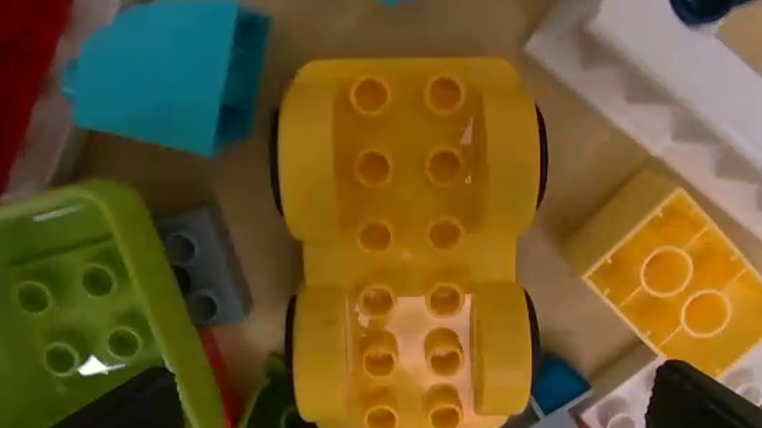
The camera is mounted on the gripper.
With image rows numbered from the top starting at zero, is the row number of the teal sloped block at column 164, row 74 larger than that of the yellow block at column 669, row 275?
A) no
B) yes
A
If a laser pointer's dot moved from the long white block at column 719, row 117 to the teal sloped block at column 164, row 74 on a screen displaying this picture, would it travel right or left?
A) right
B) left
B
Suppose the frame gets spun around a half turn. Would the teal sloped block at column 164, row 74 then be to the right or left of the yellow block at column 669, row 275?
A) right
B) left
A
